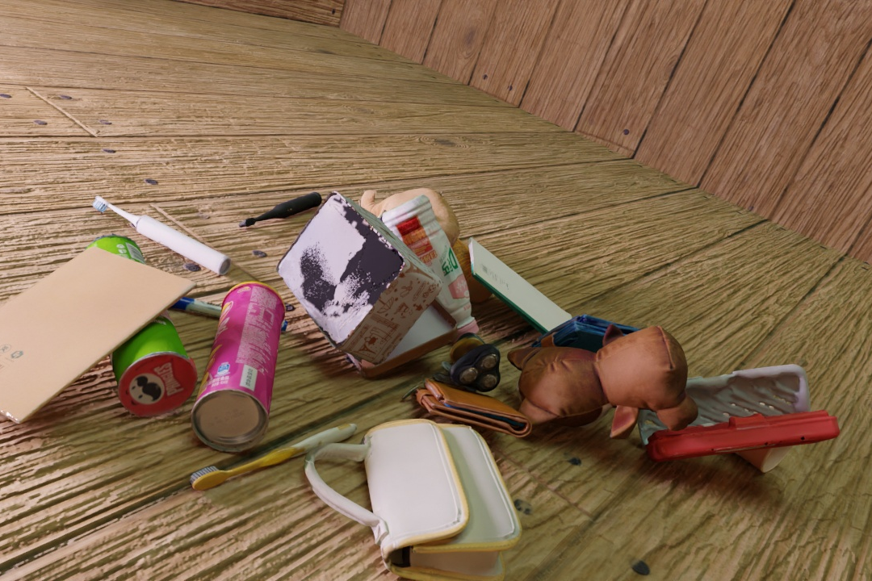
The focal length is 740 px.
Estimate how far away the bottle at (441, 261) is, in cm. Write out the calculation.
Opposite edges: (392, 208), (476, 332)
True size across the view ≈ 19.8 cm
Apparent size = √((476 - 392)² + (332 - 208)²) = 150 px
Depth = focal length · true size / apparent size = 740 · 19.8 / 150 = 97.7 cm
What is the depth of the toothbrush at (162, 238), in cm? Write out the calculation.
Opposite edges: (94, 198), (228, 268)
True size across the view ≈ 20.2 cm
Apparent size = √((228 - 94)² + (268 - 198)²) = 151 px
Depth = focal length · true size / apparent size = 740 · 20.2 / 151 = 99.0 cm
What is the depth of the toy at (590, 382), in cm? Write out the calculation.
Opposite edges: (509, 360), (686, 360)
True size across the view ≈ 20.4 cm
Apparent size = 686 - 509 = 177 px
Depth = focal length · true size / apparent size = 740 · 20.4 / 177 = 85.3 cm
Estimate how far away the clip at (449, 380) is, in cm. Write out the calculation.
Opposite edges: (436, 371), (474, 379)
True size across the view ≈ 4.8 cm
Apparent size = √((474 - 436)² + (379 - 371)²) = 39 px
Depth = focal length · true size / apparent size = 740 · 4.8 / 39 = 91.1 cm
